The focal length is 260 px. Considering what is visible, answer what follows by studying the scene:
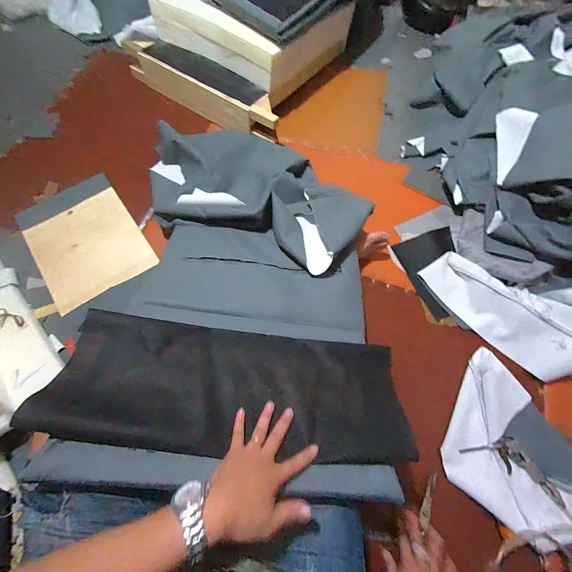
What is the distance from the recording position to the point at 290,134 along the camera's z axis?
1.005 meters

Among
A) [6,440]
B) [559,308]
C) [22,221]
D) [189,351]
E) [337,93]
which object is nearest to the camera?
[189,351]

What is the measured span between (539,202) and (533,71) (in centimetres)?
41.9

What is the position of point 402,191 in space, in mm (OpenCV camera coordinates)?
(430, -348, 954)

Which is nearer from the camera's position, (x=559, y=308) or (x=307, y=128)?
(x=559, y=308)

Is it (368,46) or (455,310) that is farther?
(368,46)

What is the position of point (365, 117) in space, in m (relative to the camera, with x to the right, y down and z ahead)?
(0.315, -0.665, 1.024)

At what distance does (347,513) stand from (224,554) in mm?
196

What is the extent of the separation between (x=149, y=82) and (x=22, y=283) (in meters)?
0.902

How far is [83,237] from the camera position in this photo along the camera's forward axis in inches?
32.44

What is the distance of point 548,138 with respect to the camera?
2.300 feet

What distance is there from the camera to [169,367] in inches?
19.17

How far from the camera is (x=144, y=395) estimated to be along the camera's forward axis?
1.491ft

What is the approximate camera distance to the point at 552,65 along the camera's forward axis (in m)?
0.804

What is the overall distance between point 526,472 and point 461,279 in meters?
0.470

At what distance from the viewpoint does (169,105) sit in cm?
114.8

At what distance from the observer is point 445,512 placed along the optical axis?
0.597 meters

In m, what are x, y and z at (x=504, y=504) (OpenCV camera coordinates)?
(0.469, 0.470, 0.557)

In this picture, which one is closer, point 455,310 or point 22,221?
point 455,310

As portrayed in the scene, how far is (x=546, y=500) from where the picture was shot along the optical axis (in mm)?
567

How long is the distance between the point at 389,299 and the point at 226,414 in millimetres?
570

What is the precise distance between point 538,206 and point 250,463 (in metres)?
0.931

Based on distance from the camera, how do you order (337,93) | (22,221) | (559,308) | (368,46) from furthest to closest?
(368,46)
(337,93)
(22,221)
(559,308)
